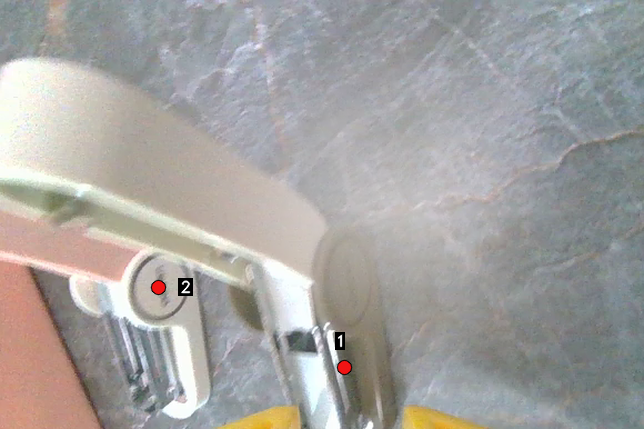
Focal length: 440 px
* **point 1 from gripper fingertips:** 1.6 cm
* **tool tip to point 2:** 7.3 cm
